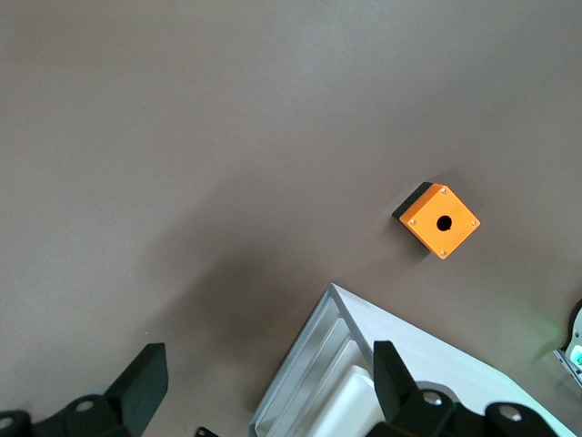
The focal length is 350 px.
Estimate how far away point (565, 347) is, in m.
0.595
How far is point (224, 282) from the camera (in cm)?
53.5
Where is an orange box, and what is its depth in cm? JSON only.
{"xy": [433, 213], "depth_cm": 46.9}
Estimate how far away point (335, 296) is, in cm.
49.9
